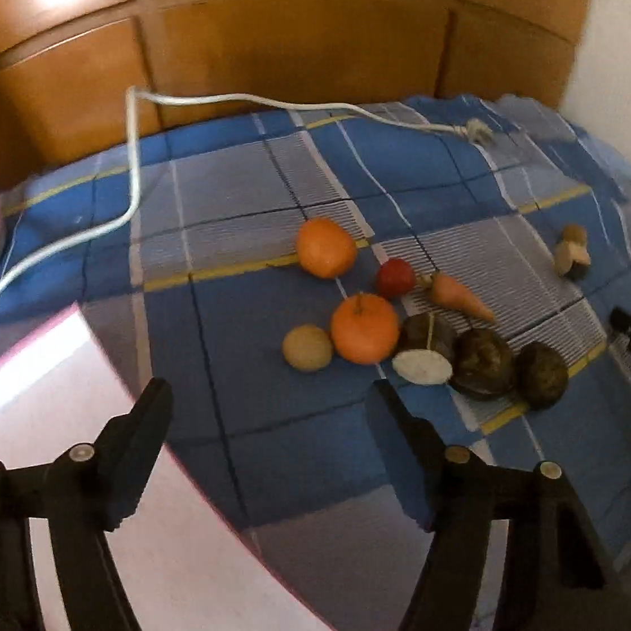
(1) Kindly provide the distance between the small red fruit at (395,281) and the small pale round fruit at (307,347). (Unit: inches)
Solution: 3.0 in
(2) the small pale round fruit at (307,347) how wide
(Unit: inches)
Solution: 1.1 in
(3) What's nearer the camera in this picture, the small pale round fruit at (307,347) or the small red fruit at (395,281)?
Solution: the small pale round fruit
